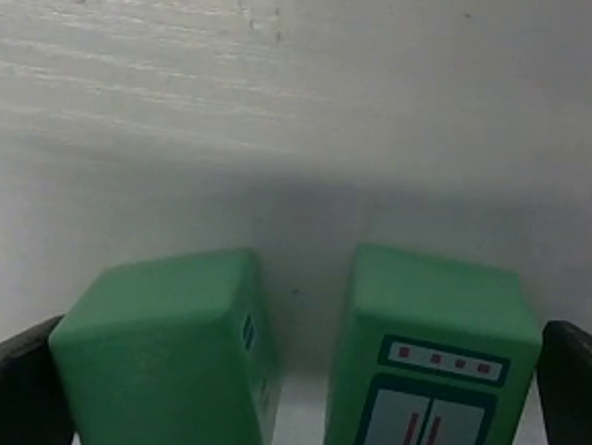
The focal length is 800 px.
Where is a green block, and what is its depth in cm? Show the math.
Pixel: (437, 354)
Edge pixels: (338, 350), (527, 388)
Size in pixels = √((527 - 338)² + (388 - 350)²) = 193 px
Real size ≈ 3.0 cm
Depth = focal length · real size / size in pixels = 800 · 3.0 / 193 = 12.4 cm
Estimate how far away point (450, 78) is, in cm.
13.9
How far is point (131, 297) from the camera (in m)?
0.135
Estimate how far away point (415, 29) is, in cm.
13.6
